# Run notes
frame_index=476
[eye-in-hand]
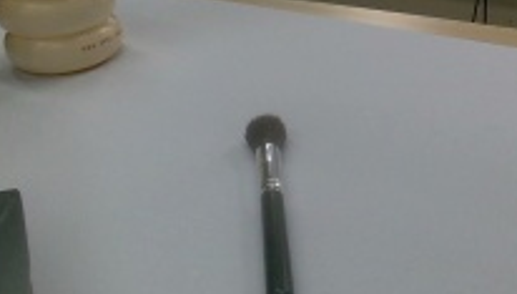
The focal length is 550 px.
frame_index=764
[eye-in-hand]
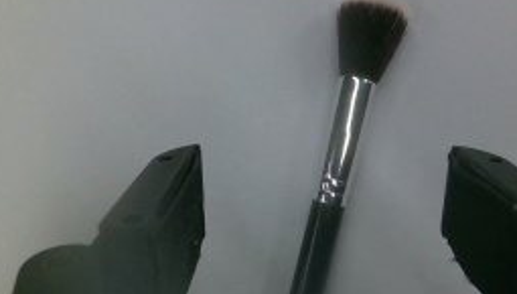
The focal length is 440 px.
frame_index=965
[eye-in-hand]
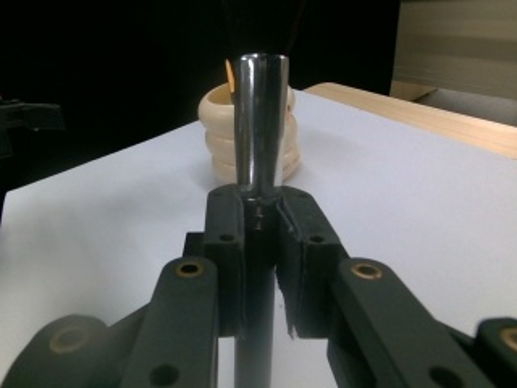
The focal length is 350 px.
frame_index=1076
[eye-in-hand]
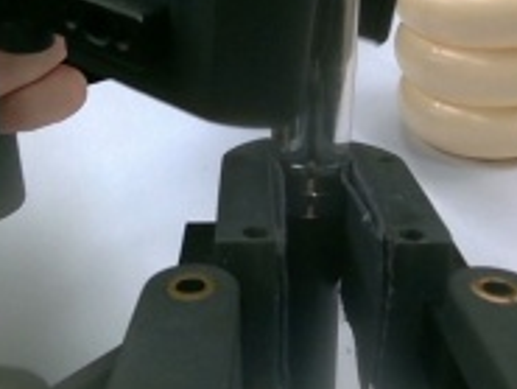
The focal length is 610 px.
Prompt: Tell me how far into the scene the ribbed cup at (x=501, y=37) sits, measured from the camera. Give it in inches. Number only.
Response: 10.6

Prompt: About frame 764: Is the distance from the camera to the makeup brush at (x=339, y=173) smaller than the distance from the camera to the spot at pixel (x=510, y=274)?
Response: no

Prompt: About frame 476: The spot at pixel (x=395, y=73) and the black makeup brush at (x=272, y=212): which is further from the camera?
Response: spot at pixel (x=395, y=73)

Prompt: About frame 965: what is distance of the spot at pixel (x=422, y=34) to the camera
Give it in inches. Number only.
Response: 59.7

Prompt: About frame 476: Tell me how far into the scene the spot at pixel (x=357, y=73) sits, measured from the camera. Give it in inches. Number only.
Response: 16.5

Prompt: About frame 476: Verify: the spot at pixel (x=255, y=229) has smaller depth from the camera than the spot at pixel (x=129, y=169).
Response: yes

